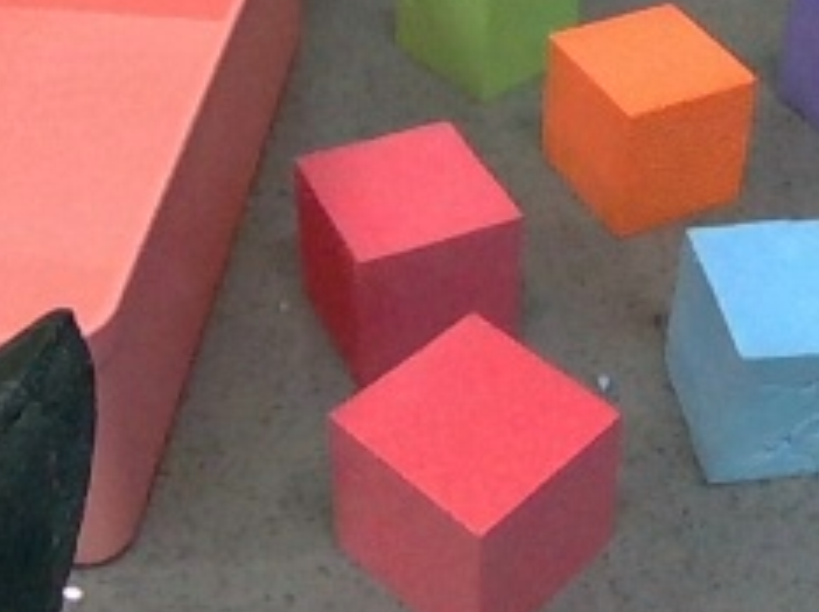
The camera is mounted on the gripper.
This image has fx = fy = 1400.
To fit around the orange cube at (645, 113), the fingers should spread 92 mm.
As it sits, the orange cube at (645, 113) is 61 mm tall.
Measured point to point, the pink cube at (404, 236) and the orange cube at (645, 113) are 115 mm apart.
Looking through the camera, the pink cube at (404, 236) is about 453 mm away.
